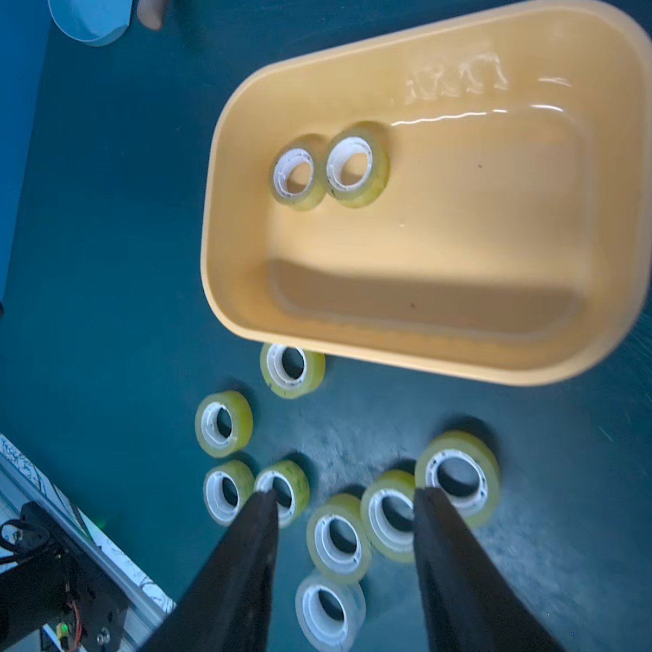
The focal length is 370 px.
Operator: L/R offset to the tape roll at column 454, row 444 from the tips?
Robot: 7.1 centimetres to the right, approximately.
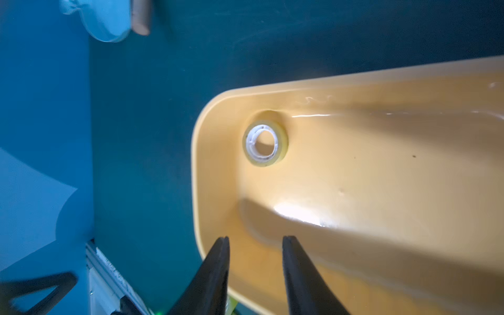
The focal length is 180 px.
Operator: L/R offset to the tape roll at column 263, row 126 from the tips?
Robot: 1.0 centimetres to the right, approximately.
